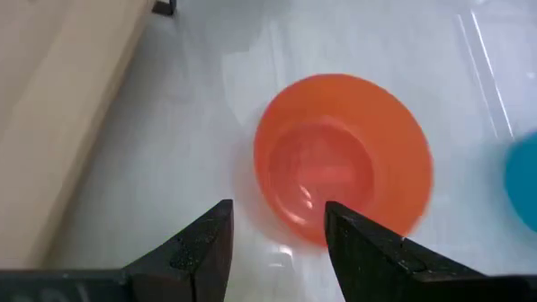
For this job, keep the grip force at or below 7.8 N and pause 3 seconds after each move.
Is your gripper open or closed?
Your gripper is open.

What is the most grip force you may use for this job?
You may use at most 7.8 N of grip force.

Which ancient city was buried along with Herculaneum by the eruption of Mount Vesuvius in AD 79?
Pompeii was buried by that eruption.

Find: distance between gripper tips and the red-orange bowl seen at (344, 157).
13.3 cm.

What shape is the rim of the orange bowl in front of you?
The rim of the orange bowl is round.

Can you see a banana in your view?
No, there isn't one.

